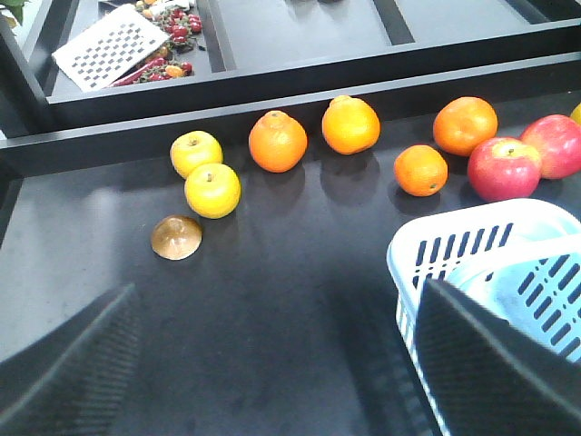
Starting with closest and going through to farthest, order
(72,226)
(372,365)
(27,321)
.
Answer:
1. (372,365)
2. (27,321)
3. (72,226)

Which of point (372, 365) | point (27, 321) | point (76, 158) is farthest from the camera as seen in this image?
point (76, 158)

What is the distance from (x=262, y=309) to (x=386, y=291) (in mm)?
160

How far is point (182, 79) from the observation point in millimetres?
808

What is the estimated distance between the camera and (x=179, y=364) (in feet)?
1.740

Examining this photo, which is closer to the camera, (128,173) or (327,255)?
(327,255)

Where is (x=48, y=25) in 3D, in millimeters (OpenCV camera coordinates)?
(-515, -387, 1003)

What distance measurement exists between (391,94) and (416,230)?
0.368m

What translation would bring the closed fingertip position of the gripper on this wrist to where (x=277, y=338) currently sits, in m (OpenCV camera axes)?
(-0.004, 0.138, 0.424)

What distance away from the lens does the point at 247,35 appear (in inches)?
40.36

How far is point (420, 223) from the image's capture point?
459 mm

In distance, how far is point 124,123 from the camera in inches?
28.95

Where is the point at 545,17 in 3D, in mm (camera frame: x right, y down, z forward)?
(578, -398, 983)

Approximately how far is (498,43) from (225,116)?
0.533m

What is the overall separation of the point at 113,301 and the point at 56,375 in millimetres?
26

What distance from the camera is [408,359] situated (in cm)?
51.9

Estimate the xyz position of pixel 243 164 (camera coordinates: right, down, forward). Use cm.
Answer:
(-6.1, -5.9, 75.0)

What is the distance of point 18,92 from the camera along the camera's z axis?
70.5cm

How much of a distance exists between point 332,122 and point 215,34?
1.571 feet

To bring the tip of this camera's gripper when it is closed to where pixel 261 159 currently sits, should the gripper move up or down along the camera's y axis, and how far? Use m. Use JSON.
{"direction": "up", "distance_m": 0.093}

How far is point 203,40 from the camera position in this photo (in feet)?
3.378

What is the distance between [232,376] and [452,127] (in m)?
0.475

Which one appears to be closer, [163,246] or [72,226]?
[163,246]

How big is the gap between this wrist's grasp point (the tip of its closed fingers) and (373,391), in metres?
0.431

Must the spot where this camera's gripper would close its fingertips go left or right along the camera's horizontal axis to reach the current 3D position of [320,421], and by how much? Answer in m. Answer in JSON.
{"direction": "right", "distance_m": 0.042}

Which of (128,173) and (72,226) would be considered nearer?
(72,226)

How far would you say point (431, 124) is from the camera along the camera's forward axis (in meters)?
0.788
